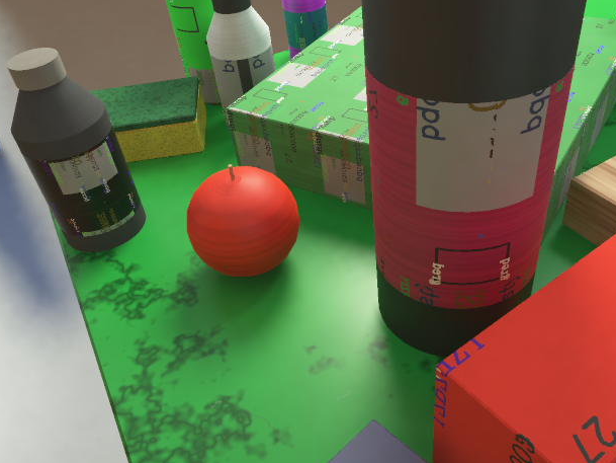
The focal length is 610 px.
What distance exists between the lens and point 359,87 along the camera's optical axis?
45.6cm

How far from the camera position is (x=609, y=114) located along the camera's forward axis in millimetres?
490

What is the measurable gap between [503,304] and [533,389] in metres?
0.09

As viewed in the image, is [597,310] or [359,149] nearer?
[597,310]

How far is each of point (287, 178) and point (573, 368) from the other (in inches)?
11.03

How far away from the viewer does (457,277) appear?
289mm

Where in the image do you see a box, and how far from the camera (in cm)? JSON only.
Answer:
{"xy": [583, 392], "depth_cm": 21.7}

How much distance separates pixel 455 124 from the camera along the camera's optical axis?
0.774 feet

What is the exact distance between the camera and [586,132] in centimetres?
40.7

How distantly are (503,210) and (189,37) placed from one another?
1.193 ft

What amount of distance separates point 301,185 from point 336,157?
48mm

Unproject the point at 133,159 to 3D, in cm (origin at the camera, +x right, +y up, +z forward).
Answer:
(-14.6, 6.0, 51.5)

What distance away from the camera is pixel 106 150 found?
0.40 m

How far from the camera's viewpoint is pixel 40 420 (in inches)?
54.46

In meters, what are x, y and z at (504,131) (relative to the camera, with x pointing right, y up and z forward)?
(0.077, 0.039, 0.237)

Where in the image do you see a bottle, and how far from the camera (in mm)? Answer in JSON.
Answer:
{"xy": [238, 44], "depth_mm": 483}

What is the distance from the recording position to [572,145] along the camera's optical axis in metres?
0.37
